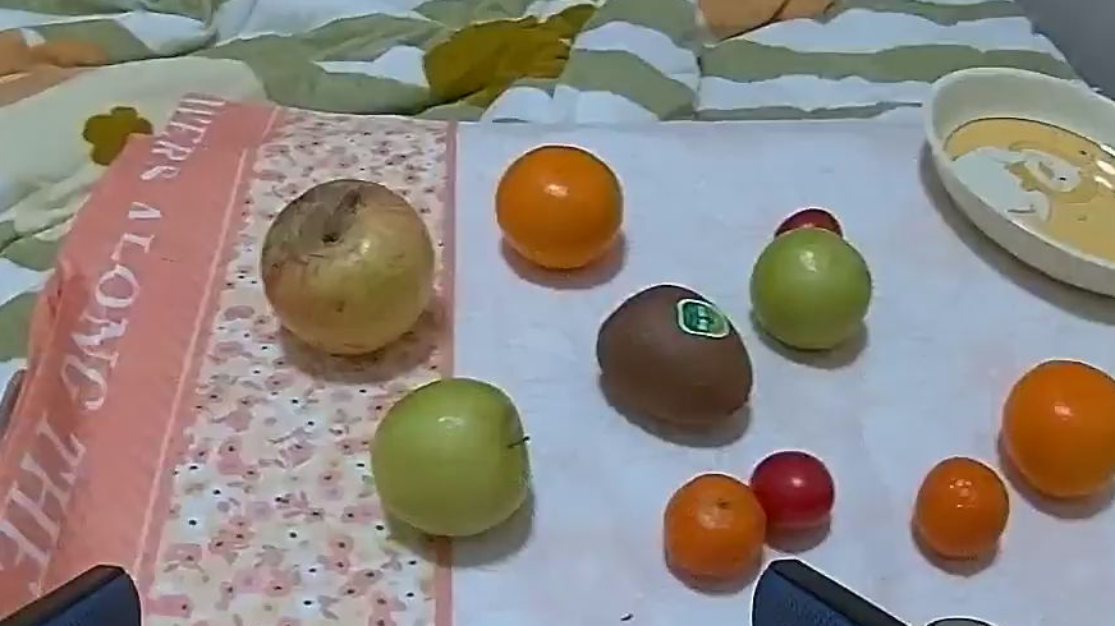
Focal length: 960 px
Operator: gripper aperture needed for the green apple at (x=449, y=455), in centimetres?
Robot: 5.3 centimetres
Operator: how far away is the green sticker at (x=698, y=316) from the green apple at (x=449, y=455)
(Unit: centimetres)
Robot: 11.5 centimetres
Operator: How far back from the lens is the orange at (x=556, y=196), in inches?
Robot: 16.4 inches
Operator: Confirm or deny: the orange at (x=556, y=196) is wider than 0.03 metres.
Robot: yes
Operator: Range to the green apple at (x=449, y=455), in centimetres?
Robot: 31.6 centimetres
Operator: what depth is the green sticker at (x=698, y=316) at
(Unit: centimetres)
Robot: 35.9 centimetres
